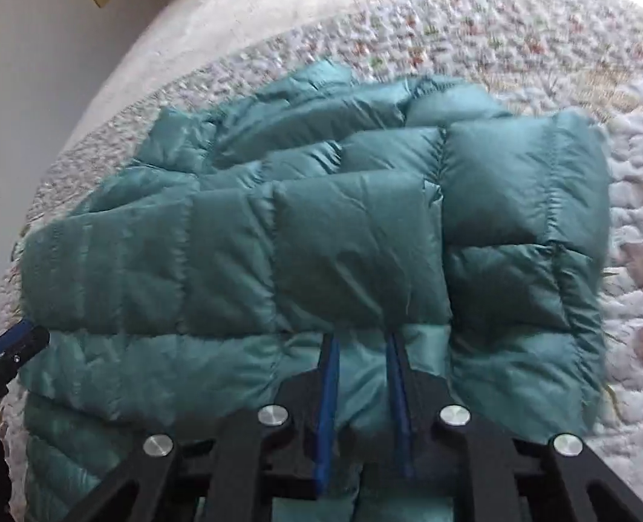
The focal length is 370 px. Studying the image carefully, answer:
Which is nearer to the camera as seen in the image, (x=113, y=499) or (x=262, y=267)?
(x=113, y=499)

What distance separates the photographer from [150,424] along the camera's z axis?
175 mm

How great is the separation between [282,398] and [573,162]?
0.142 meters

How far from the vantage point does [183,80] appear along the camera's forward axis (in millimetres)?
443

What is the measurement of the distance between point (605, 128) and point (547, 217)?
0.414 feet

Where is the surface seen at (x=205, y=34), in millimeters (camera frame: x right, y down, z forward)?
(-205, -377, 521)

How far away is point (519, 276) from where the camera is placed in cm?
11.9

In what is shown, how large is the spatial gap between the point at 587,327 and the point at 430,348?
0.195 feet

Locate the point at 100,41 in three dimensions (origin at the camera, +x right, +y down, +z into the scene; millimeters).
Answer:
(-931, -873, 1117)

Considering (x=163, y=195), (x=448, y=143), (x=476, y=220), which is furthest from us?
(x=163, y=195)

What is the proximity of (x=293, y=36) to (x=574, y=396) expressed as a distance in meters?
0.422

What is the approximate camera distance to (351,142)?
179 mm

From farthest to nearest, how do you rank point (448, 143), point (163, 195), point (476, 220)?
point (163, 195)
point (448, 143)
point (476, 220)

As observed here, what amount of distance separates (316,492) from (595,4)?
0.425 m

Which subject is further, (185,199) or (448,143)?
(185,199)

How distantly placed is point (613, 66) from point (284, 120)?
251 millimetres

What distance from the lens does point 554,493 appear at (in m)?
0.050

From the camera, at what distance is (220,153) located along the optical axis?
266 millimetres

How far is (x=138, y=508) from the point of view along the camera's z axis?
49 mm

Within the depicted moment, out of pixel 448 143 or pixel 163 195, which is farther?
pixel 163 195

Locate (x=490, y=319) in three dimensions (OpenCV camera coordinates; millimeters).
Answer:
(63, 22, 129)

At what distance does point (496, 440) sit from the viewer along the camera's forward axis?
0.212ft

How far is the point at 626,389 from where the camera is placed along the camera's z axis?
0.389 ft
